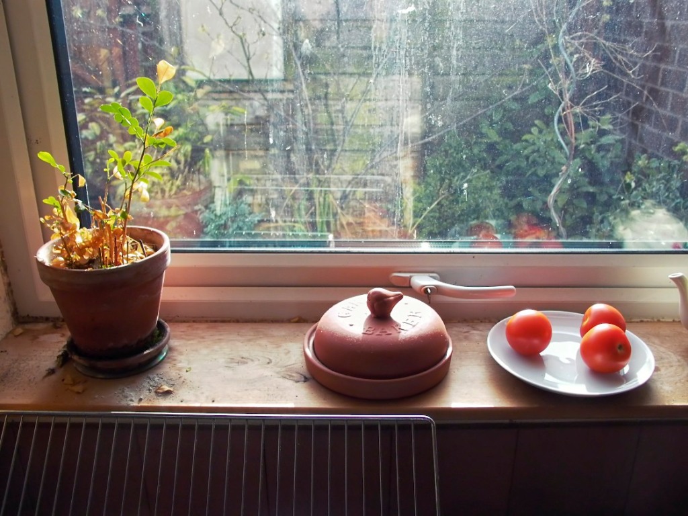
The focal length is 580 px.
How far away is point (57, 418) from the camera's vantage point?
2.99 ft

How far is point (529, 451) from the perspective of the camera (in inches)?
37.4

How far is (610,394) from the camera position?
0.85 metres

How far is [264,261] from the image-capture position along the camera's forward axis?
107 centimetres

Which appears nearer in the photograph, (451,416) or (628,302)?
(451,416)

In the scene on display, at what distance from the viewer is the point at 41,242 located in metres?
1.02

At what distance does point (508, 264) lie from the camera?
1.07 meters

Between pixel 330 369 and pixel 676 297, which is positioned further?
pixel 676 297

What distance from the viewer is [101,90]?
3.24ft

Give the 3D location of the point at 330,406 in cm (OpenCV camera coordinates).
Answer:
(-2, 22, 86)

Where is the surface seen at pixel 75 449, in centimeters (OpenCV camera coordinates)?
(-44, 31, 95)

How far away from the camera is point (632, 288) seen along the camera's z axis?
108cm

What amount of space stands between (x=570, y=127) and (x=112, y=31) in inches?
31.0

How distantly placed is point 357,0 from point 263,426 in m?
0.68

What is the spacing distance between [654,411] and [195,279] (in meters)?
0.79

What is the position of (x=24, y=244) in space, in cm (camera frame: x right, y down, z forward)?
(-56, -2, 102)

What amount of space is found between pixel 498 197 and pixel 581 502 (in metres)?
0.54

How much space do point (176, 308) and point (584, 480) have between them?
77cm

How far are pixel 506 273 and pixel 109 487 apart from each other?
778mm

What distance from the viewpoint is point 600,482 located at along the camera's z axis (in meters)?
0.98
